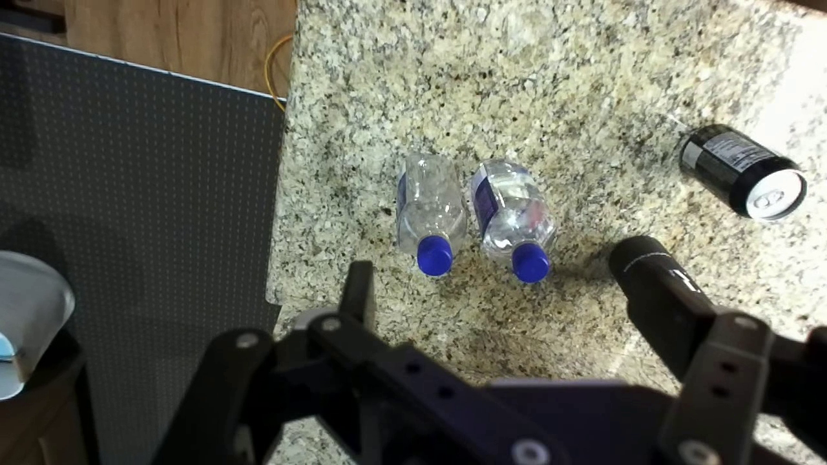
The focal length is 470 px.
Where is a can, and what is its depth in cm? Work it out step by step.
Pixel: (753, 178)
Opposite edges: (681, 140), (798, 205)
Size in the image = √((798 - 681)² + (205 - 140)²) = 134 px
Real size ≈ 13.3 cm
Depth = focal length · real size / size in the image = 470 · 13.3 / 134 = 46.6 cm
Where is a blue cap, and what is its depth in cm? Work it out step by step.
Pixel: (435, 259)
Opposite edges: (434, 236), (434, 276)
Size in the image = 276 - 236 = 40 px
Real size ≈ 3.4 cm
Depth = focal length · real size / size in the image = 470 · 3.4 / 40 = 40.0 cm
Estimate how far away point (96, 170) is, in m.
1.444
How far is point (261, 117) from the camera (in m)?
1.365
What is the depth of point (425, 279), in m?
0.631
